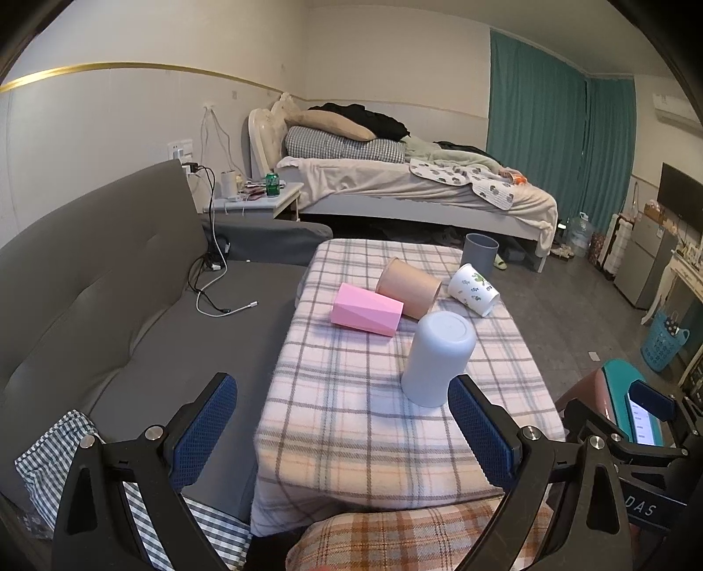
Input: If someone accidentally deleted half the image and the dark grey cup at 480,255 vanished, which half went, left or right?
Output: right
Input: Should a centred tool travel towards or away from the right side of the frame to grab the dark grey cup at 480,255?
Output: towards
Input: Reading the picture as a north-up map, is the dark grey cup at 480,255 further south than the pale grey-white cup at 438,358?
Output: no
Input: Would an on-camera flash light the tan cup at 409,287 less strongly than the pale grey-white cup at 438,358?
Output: yes
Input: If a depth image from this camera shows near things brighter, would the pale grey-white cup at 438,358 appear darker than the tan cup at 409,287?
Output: no
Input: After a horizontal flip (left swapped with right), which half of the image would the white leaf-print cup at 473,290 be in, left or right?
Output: left
